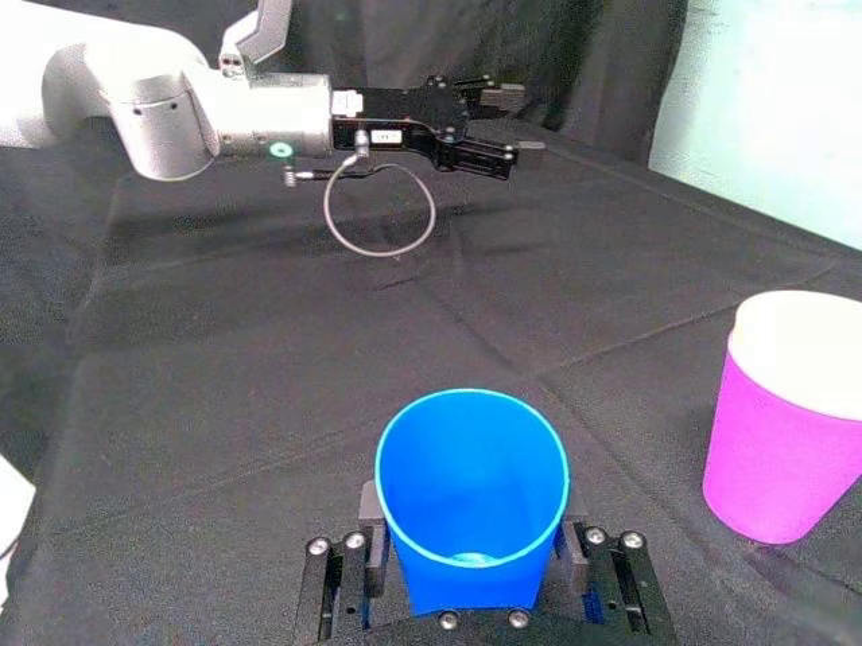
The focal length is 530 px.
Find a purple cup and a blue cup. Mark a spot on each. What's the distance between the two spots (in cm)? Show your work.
Purple cup: at (785, 444), depth ≈ 18.7 cm
Blue cup: at (472, 467), depth ≈ 18.7 cm
Difference across the image ≈ 11.2 cm
Depth difference = 18.7 - 18.7 = 0.0 cm
Distance = sqrt(difference across the image^2 + depth difference^2) = sqrt(11.2^2 + 0.0^2) = 11.2 cm
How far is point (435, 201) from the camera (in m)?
0.567
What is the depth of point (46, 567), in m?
0.225
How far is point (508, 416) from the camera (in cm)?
17.6
